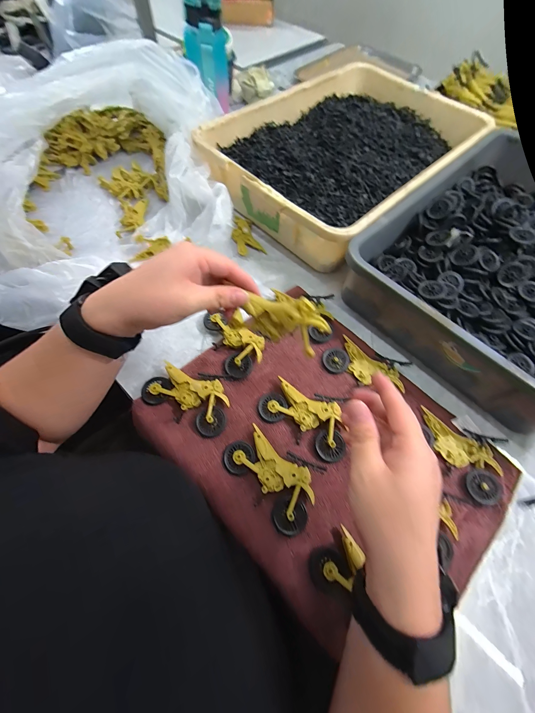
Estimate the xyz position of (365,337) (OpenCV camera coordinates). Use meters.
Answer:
(0.153, -0.029, 0.421)

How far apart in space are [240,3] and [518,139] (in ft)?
3.36

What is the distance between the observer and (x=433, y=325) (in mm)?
342

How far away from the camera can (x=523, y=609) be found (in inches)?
11.13

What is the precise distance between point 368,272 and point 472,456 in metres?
0.26

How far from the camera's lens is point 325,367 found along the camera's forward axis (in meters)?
0.39

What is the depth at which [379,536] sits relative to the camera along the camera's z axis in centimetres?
16.7

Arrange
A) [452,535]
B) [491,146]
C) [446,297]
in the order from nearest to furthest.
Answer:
[452,535], [446,297], [491,146]

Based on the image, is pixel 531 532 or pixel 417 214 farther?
pixel 417 214

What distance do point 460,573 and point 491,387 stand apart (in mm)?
212

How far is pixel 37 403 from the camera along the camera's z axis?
0.866ft

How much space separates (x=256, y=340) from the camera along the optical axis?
1.248 feet

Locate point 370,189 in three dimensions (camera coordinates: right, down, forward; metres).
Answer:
(0.189, -0.306, 0.495)

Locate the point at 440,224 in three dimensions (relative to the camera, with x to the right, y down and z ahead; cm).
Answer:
(30.6, -23.4, 47.9)

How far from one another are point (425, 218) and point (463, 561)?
0.51 meters

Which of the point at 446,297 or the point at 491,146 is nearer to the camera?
the point at 446,297

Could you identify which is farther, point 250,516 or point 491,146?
point 491,146

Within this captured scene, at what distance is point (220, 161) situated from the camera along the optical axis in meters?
0.45

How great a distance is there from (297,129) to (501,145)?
1.341 feet

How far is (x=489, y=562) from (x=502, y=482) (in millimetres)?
88

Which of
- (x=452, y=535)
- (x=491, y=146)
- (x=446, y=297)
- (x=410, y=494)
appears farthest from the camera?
(x=491, y=146)

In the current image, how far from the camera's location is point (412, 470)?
7.05 inches

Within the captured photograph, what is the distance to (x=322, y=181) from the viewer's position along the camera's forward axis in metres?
0.51
